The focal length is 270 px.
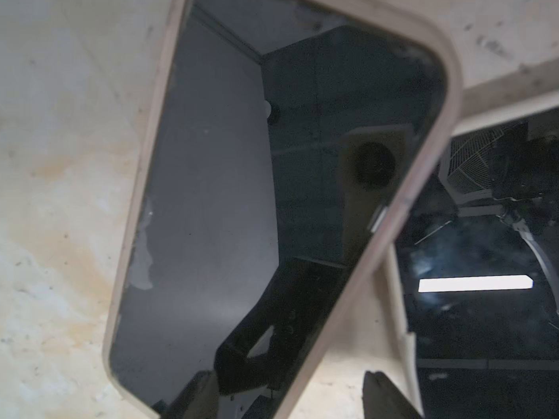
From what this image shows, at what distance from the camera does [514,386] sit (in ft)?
0.275

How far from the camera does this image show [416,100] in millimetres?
73

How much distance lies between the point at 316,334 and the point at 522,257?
2.58 inches

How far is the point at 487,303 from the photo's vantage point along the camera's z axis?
0.079 m

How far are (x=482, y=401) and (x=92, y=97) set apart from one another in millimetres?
164

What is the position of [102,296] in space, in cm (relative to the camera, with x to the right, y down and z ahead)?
(-7.6, 3.5, 11.2)

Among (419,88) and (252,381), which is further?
(252,381)

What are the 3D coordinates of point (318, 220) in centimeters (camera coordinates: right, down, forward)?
(1.2, 0.4, 8.4)

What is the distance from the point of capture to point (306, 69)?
0.075 m

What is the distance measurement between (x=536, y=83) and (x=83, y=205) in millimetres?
149

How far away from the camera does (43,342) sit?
126 millimetres

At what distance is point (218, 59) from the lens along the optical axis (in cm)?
7.9

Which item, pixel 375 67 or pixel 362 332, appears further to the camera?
pixel 362 332

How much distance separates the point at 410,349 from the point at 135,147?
11.4 centimetres

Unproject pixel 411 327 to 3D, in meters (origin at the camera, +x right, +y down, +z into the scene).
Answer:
(0.044, 0.036, 0.086)

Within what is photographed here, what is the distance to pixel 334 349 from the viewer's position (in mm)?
98

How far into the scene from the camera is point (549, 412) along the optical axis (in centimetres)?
8.4

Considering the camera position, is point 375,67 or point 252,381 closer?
point 375,67

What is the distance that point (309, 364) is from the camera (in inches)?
3.73

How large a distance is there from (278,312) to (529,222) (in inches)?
3.08

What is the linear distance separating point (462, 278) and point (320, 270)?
42mm
